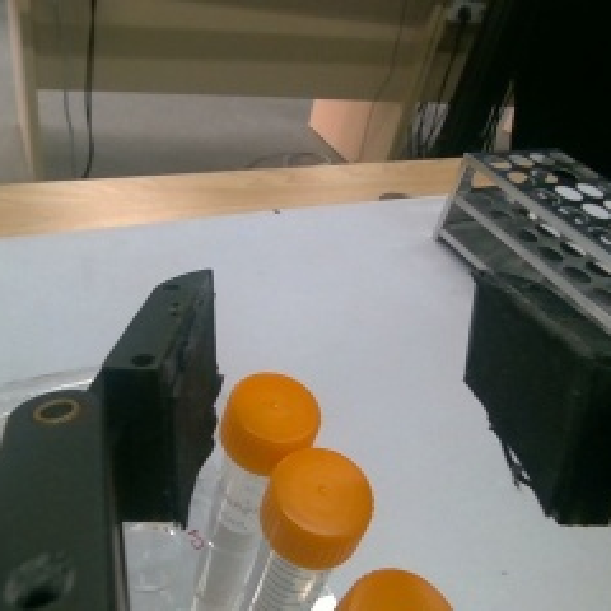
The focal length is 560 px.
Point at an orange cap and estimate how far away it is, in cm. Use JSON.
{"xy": [319, 497], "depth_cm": 10.4}
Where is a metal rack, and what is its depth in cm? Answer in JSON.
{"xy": [540, 222], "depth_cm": 37.0}
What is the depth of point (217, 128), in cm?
218.9
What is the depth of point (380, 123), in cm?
185.7
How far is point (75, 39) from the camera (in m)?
1.300
